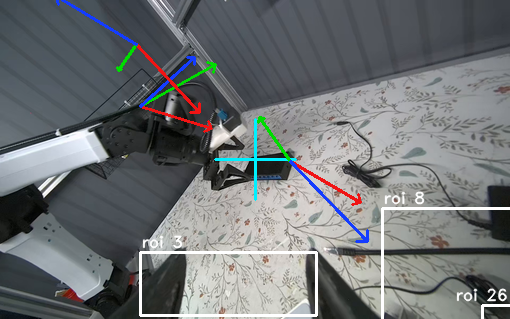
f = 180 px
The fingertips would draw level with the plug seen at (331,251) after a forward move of 5.0 inches.
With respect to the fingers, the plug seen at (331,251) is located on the right.
